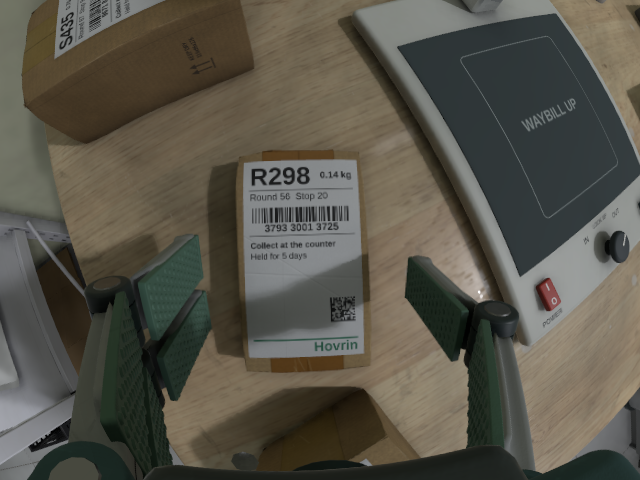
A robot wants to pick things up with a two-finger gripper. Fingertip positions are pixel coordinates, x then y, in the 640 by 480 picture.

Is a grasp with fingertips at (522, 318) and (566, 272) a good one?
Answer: Yes

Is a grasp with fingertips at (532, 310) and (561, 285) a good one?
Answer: Yes

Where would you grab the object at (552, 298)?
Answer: [[531, 306], [559, 282]]

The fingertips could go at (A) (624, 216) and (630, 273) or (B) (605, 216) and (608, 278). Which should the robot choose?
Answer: B

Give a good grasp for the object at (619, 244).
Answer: [[609, 221], [611, 273]]

